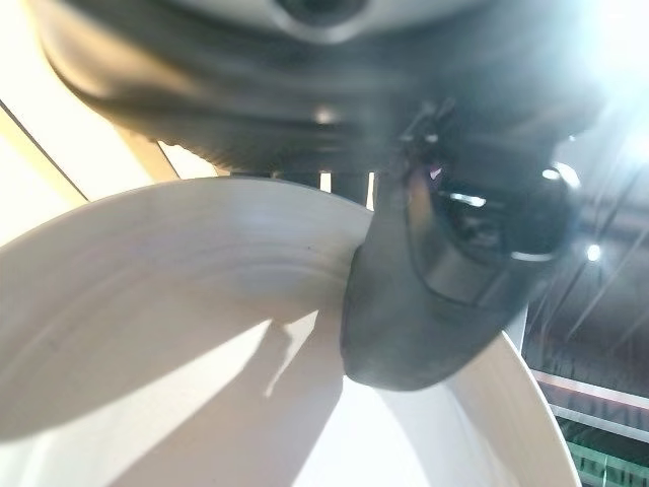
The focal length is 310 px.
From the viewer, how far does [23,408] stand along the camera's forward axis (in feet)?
0.306

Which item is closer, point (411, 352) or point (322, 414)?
point (411, 352)

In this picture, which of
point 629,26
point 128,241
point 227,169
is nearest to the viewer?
point 128,241

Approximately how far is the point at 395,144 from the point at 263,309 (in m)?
0.069

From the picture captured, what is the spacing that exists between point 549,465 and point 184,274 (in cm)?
12.2

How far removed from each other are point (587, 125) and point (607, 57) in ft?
0.054

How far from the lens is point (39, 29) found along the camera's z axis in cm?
6.5

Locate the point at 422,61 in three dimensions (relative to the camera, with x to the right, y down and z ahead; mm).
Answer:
(17, -41, 64)

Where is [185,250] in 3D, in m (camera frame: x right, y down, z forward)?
(-0.035, -0.002, 0.071)

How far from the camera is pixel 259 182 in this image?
76 millimetres

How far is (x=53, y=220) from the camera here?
0.057 meters

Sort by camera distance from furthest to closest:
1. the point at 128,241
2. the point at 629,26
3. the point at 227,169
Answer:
the point at 629,26 > the point at 227,169 > the point at 128,241

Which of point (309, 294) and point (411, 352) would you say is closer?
point (411, 352)

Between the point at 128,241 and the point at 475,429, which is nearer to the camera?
the point at 128,241

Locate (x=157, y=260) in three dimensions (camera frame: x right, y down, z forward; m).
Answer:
(-0.040, 0.001, 0.069)

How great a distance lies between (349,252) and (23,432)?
0.112 metres

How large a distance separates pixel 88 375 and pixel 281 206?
0.094 metres

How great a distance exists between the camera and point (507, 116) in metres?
0.067

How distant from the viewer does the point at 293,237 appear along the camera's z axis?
0.087 m

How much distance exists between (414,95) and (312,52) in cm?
2.4

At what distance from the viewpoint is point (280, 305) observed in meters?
0.103

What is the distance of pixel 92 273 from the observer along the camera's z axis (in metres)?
0.067

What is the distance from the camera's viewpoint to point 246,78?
0.198 feet
